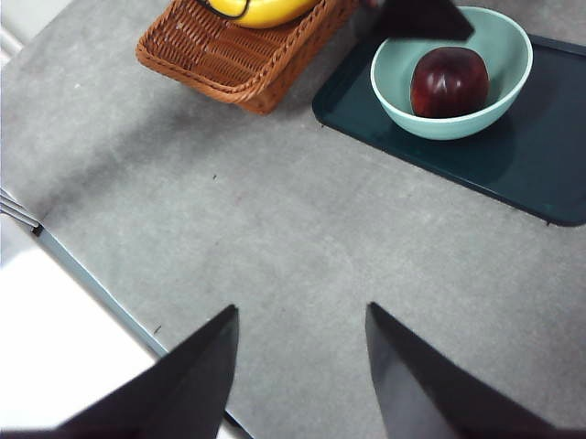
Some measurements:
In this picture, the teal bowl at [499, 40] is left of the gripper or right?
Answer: For the teal bowl, it's right.
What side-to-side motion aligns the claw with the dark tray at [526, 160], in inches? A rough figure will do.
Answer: 7 in to the right to line up with the dark tray.
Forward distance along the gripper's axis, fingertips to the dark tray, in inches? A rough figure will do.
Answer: 9 in along the approach axis.
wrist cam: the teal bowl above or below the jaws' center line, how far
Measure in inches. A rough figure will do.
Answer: 3 in up in the wrist view.
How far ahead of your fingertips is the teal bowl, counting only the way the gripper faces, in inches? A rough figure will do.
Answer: 10 in.
